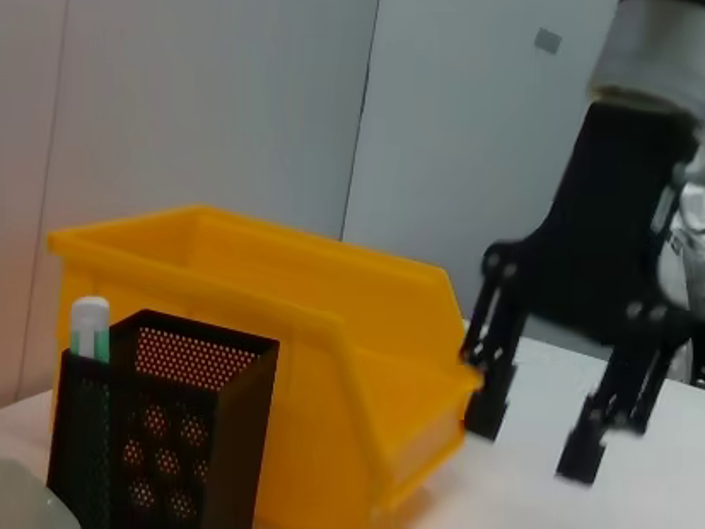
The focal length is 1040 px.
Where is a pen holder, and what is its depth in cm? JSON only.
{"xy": [161, 425], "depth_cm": 42.3}
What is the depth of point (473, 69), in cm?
106.7
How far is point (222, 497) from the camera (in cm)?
44.2
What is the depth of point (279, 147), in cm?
89.6
